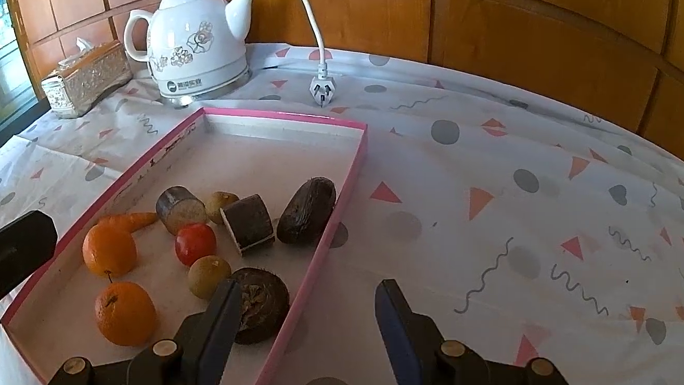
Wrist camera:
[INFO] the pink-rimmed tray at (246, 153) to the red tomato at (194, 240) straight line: 131 mm
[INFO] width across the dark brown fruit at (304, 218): 28 mm
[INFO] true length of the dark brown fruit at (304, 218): 46 mm
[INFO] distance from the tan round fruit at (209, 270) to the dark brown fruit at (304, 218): 65 mm
